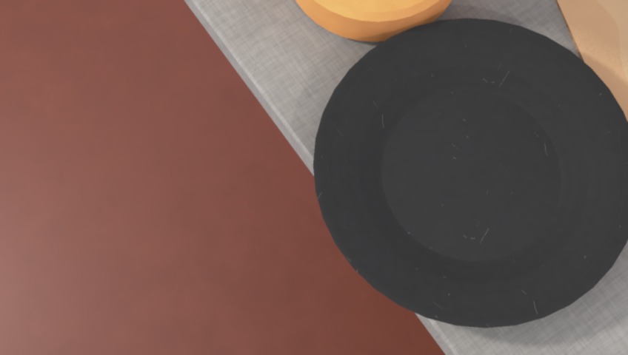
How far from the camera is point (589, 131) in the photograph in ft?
1.697

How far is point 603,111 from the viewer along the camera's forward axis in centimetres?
51.5

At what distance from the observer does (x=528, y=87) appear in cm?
53.0

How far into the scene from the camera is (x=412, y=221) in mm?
511

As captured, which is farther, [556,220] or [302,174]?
[302,174]

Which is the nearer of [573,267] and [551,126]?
[573,267]

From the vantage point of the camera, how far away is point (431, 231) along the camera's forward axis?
509 mm

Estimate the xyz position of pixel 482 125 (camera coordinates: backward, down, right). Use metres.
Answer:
(-0.528, -0.032, 0.102)

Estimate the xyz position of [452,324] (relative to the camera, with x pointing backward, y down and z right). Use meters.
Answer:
(-0.476, 0.080, 0.076)

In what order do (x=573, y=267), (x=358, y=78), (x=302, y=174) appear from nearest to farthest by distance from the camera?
1. (x=573, y=267)
2. (x=358, y=78)
3. (x=302, y=174)

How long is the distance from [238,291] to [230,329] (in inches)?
2.35

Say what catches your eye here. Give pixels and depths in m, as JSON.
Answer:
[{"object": "plate", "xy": [475, 172], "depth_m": 0.519}]

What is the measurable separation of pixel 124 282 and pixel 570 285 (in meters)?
0.965

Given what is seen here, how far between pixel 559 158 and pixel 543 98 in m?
0.038

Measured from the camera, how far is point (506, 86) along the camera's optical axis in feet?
1.748

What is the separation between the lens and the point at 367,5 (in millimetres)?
519

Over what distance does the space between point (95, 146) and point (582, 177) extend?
1.030 meters

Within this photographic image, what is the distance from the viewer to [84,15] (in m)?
1.476
